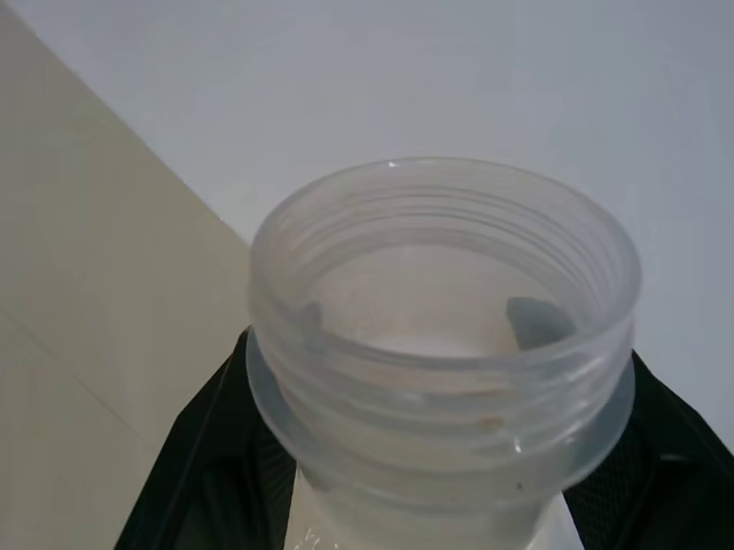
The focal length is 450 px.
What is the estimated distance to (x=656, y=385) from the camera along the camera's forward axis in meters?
0.07

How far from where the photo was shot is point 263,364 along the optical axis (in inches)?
2.75

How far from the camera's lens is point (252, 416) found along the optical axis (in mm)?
64

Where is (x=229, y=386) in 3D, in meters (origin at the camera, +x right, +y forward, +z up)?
(-0.020, 0.068, -0.017)

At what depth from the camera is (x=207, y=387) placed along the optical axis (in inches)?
2.71

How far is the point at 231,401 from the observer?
0.216 feet

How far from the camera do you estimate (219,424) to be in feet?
0.21

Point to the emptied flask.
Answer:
[440,343]

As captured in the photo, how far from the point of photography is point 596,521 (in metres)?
0.07

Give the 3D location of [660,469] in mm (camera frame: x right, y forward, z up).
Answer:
(40, 60, -26)

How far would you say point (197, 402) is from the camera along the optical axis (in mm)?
67
